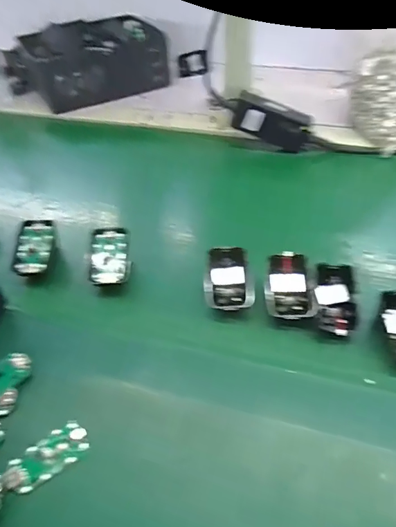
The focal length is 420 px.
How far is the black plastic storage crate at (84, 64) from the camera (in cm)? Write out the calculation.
Opposite edges: (28, 74), (166, 40)
Physical size ≈ 26.7 cm
Size in pixels = √((166 − 28)² + (74 − 40)²) = 142 px
Depth = focal length × physical size ÷ size in pixels = 420 × 26.7 ÷ 142 = 79.0 cm
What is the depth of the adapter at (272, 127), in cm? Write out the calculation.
Opposite edges: (234, 108), (309, 138)
Physical size ≈ 11.9 cm
Size in pixels = √((309 − 234)² + (138 − 108)²) = 81 px
Depth = focal length × physical size ÷ size in pixels = 420 × 11.9 ÷ 81 = 61.7 cm
